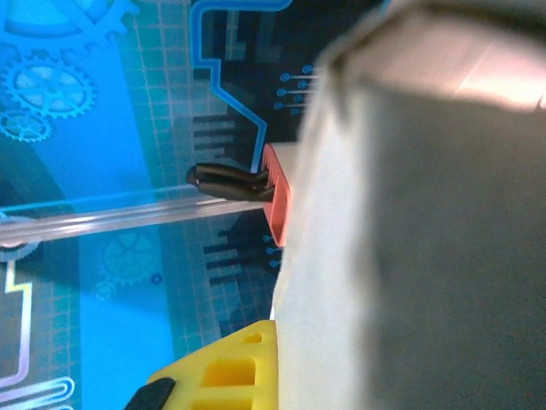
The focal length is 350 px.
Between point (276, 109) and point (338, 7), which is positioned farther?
point (276, 109)

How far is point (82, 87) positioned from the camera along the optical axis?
567 mm

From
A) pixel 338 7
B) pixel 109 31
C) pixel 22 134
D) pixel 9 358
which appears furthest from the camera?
pixel 9 358

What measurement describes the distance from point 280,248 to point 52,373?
0.576m

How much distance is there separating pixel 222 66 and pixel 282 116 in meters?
0.189

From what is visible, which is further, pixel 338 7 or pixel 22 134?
pixel 22 134

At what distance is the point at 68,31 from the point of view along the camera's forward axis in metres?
0.483

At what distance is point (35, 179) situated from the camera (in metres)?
0.725

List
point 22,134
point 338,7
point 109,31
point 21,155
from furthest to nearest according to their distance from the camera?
point 21,155 > point 22,134 > point 338,7 > point 109,31

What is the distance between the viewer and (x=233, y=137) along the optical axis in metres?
0.767

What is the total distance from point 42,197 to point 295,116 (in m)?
0.596

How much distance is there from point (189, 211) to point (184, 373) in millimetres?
892

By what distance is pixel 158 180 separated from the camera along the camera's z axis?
835 mm

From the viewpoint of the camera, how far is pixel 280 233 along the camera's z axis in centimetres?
54.8

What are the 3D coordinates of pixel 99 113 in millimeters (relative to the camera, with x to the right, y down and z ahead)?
(-308, -163, 621)

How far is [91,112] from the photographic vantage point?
614 millimetres

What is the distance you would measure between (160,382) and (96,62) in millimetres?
589

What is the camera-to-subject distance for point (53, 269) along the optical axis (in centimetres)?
81.7

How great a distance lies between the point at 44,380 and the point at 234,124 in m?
0.656

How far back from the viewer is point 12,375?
2.301 feet

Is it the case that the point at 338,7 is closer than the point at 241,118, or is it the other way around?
the point at 338,7

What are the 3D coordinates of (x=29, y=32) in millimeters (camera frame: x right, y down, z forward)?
(-328, -233, 472)

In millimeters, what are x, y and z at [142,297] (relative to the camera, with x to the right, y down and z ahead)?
(-309, 219, 821)
